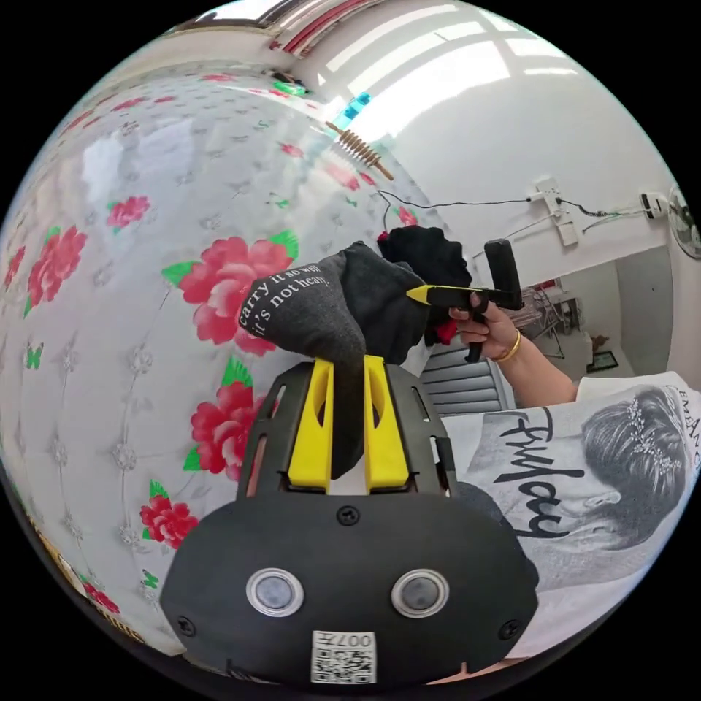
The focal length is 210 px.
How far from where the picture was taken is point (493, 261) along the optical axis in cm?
22.5

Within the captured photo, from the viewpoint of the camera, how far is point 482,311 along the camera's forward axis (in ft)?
0.753

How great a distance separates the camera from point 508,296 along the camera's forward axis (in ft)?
0.746
